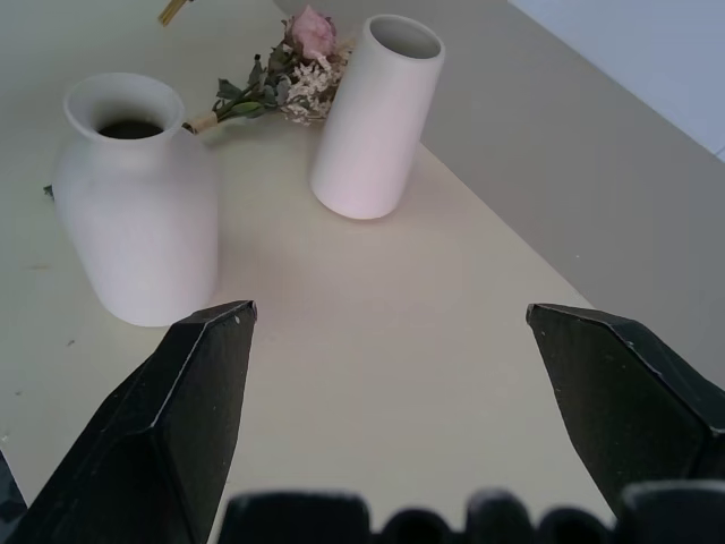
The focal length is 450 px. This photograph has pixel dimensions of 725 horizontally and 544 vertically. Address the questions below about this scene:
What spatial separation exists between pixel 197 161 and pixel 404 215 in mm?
217

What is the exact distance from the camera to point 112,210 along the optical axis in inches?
8.22

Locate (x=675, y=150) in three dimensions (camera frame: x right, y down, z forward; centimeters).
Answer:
(43.1, -16.1, 59.8)

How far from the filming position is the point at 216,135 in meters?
0.39

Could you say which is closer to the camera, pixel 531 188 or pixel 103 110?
pixel 103 110

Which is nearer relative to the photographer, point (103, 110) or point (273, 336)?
point (103, 110)

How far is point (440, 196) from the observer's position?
42.8 centimetres

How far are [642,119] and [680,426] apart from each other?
707 millimetres

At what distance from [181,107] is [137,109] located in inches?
1.13

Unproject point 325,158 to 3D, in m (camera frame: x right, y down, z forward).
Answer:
(-0.024, -0.088, 0.353)

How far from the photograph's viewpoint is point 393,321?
336 mm

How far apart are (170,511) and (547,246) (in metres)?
0.43

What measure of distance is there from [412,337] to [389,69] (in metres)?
0.18

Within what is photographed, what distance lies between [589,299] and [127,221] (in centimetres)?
37.7

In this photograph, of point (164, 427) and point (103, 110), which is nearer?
point (164, 427)

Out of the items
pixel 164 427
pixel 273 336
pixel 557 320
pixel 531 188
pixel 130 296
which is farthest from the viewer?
pixel 531 188

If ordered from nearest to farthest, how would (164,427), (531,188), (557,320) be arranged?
(164,427) < (557,320) < (531,188)

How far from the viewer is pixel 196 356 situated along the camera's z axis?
6.9 cm

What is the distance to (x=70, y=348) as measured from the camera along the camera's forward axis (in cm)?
26.5

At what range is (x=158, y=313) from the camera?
0.28 metres

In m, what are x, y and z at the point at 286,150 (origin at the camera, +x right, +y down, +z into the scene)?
(-0.063, -0.108, 0.406)

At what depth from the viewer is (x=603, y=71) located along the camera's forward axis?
0.64 m

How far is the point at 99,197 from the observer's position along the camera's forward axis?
20.5 centimetres
